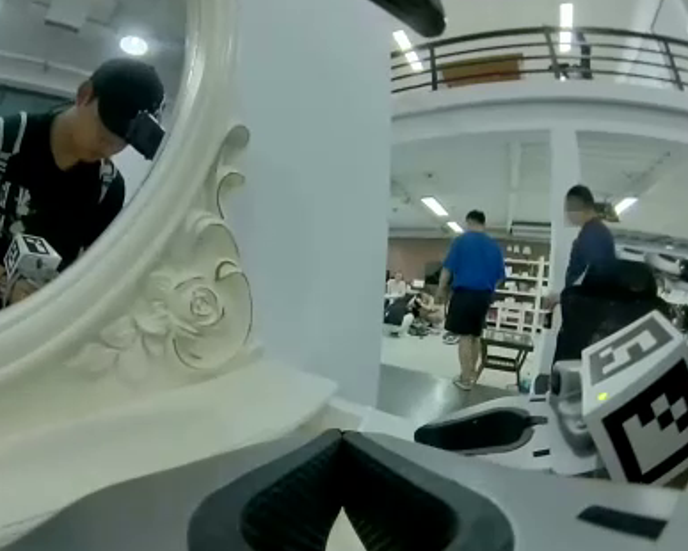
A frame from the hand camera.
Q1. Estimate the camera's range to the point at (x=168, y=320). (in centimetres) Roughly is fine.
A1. roughly 24 centimetres

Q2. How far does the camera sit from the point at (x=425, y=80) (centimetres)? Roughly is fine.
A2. roughly 253 centimetres

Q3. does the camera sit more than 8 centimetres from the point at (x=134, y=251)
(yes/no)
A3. yes

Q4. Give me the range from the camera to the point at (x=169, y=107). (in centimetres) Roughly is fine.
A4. roughly 25 centimetres

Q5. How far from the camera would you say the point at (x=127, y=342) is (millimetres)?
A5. roughly 210 millimetres

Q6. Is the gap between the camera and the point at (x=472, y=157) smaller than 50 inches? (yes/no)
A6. no

